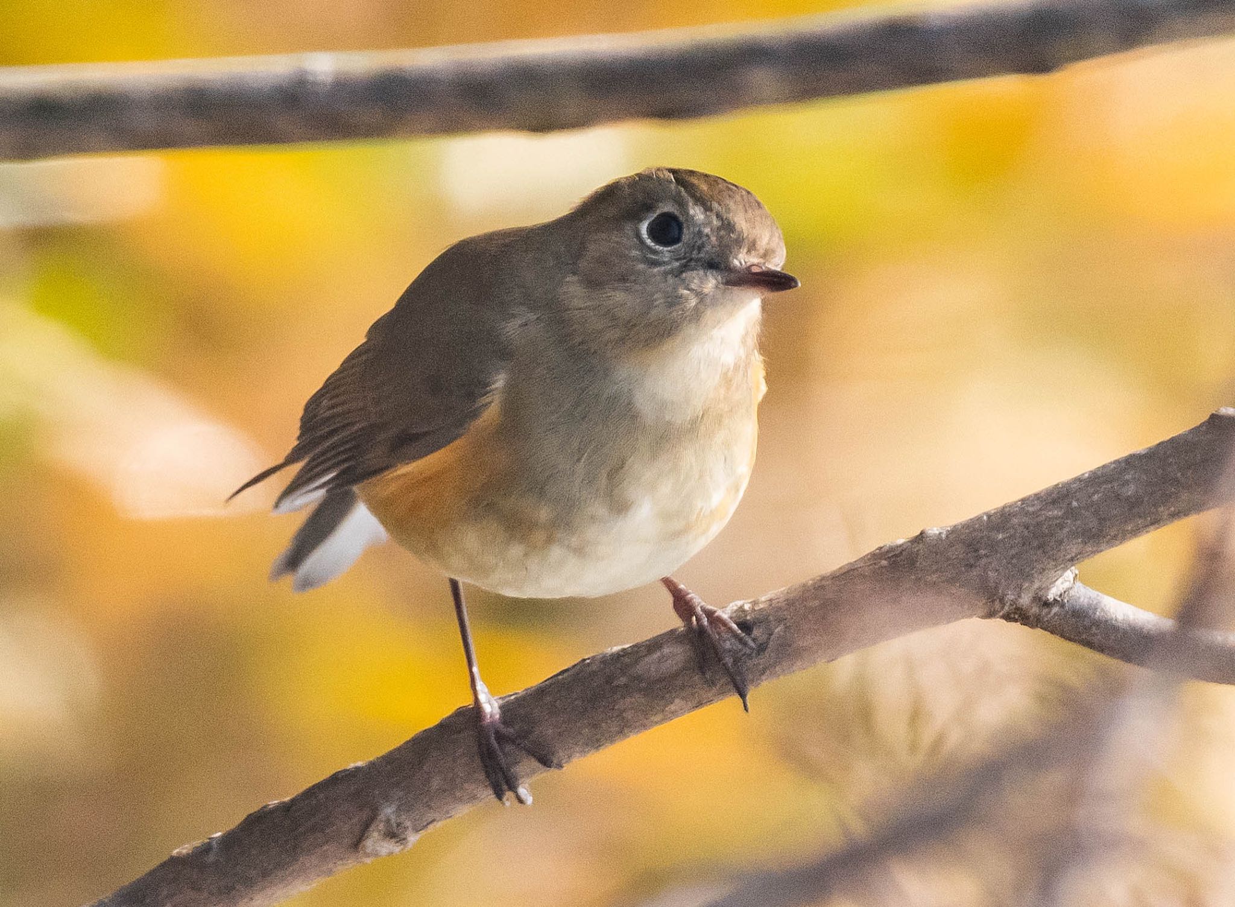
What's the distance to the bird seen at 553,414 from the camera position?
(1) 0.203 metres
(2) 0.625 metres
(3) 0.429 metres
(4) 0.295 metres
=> (4)
